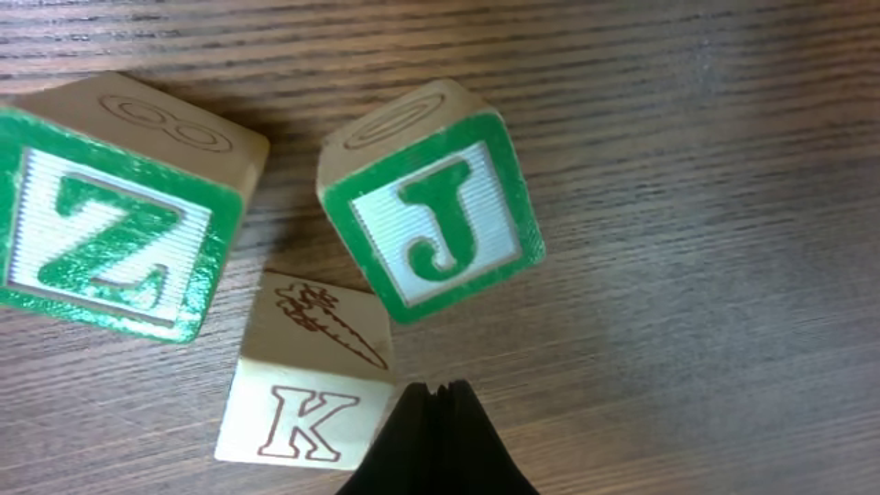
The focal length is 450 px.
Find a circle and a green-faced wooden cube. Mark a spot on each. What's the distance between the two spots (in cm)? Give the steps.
Circle: at (410, 112), depth ≈ 7.9 cm
Green-faced wooden cube: at (129, 169), depth ≈ 5.9 cm
Difference in the image plane ≈ 3.9 cm
Depth difference = 7.9 − 5.9 = 2.0 cm
Total distance = √(difference in the image plane² + depth difference²) = √(3.9² + 2.0²) = 4.4 cm
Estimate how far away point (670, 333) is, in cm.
14.3
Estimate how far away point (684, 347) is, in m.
0.147
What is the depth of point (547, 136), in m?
0.101
